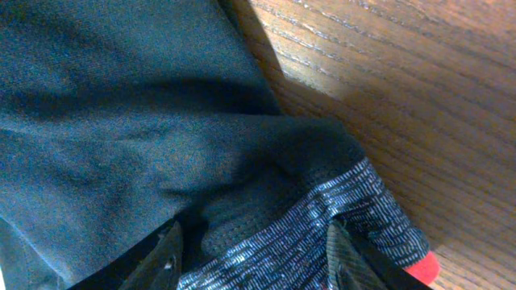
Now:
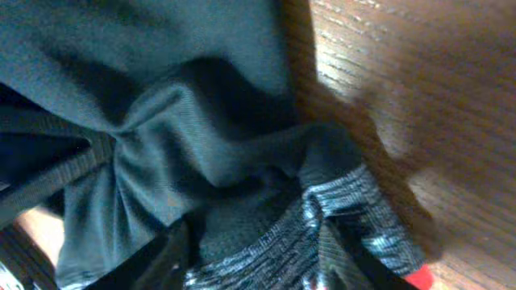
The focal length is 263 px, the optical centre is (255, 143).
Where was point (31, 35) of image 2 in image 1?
out of view
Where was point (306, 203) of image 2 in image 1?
moved
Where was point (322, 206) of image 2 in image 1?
moved
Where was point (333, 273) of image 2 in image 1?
on the gripper
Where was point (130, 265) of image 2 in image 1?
on the gripper
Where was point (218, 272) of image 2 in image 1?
moved
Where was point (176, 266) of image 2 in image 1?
on the gripper
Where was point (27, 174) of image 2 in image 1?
moved
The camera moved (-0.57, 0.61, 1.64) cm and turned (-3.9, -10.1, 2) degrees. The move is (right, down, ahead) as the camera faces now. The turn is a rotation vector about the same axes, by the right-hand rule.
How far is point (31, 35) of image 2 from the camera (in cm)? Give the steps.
Same point in image 1: out of view, so can't triangulate
Estimated depth ≈ 9.4 cm
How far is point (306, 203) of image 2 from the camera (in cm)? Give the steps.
Same point in image 1: it moved, so can't triangulate
Estimated depth ≈ 9.3 cm
